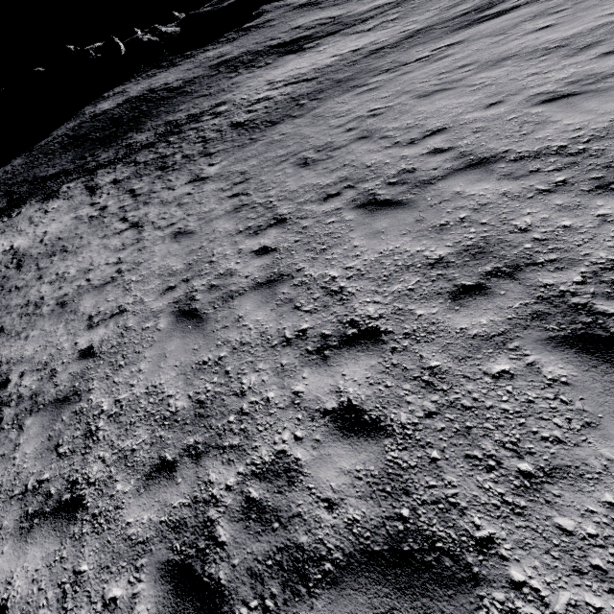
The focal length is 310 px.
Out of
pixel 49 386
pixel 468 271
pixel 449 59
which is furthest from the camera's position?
pixel 449 59

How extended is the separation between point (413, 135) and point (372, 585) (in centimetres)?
818

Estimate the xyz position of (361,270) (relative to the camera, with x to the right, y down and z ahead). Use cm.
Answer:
(82, -56, 462)

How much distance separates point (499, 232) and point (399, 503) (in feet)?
11.5

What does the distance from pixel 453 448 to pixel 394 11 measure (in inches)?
1316

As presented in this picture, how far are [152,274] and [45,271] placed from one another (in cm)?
759

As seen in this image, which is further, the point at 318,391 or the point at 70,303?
the point at 70,303

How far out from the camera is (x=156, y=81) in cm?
3775

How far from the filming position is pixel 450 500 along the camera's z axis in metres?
2.34

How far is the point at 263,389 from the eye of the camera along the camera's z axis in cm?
378

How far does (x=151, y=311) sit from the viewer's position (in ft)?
20.8

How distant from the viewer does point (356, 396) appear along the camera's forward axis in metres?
3.23

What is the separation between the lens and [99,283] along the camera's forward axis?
872 cm

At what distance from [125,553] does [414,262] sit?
4.68 m

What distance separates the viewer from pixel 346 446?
2918 mm

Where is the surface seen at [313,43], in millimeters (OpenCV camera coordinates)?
(549, -23188, 27031)

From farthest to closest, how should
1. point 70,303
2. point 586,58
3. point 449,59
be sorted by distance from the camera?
point 449,59 → point 70,303 → point 586,58

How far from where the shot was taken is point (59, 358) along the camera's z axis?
650 centimetres

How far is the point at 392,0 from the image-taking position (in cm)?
2920

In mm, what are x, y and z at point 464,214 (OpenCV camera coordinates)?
(2349, -1378, 4570)

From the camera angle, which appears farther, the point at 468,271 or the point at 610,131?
the point at 610,131

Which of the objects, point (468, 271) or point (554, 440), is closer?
point (554, 440)

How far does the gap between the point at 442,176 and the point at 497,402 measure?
439cm
